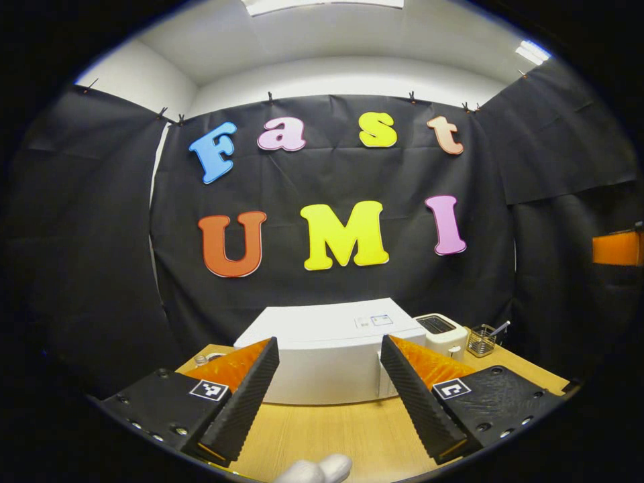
[request] Estimate the true distance between the white microwave oven located at (326, 349) and the small sticker located at (375, 320). (in cm)
[reply] Roughly 14 centimeters.
[request] Estimate the true distance between the spot at (228, 367) and the spot at (398, 94). (in cm)
[reply] Roughly 138 centimeters.
[request] Estimate the true distance between the spot at (243, 100) and the spot at (332, 324). (in cm)
[reply] Roughly 125 centimeters.
[request] Estimate the true distance between the spot at (460, 178) and the spot at (318, 102). (in cm)
[reply] Roughly 79 centimeters.
